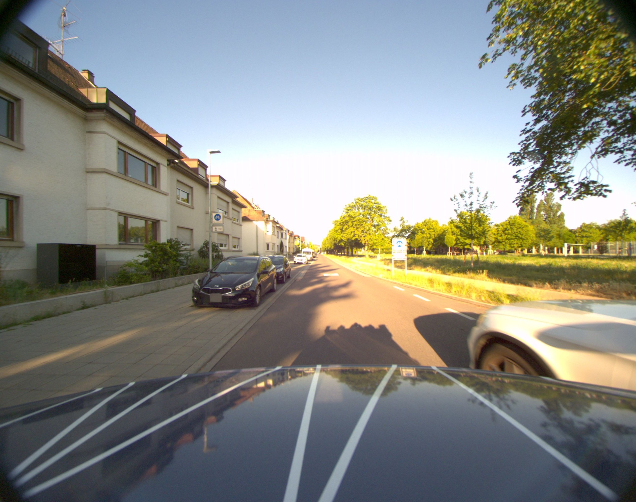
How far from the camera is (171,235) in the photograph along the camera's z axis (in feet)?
45.1

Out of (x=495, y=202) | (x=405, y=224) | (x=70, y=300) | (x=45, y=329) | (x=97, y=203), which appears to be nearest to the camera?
(x=45, y=329)

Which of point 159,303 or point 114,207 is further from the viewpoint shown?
point 114,207

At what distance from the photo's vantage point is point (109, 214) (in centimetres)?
898

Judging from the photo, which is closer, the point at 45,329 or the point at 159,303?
the point at 45,329

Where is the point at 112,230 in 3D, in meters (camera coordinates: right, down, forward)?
(-8.44, -0.94, 9.12)

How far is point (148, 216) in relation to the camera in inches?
434

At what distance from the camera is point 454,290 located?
25.2ft

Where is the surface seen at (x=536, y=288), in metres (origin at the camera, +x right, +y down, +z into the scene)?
(7.73, 1.25, 7.93)

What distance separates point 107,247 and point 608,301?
54.1 feet

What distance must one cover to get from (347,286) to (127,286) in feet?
28.0

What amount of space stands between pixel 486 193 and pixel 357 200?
97.6 ft

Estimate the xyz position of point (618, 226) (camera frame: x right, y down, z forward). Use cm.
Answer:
(3420, -312, 2553)

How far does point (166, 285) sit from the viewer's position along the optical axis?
29.7 ft

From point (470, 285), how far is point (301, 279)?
9.35 m

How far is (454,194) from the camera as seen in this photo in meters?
13.8

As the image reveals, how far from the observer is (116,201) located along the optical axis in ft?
30.6

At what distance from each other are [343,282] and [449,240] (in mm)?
44663

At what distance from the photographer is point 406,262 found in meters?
21.7

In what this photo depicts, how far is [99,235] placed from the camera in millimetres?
8775

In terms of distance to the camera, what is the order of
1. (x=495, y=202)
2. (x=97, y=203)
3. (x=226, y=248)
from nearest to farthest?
(x=97, y=203)
(x=495, y=202)
(x=226, y=248)

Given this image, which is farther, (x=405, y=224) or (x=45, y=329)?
(x=405, y=224)

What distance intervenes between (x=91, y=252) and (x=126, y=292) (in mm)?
2488
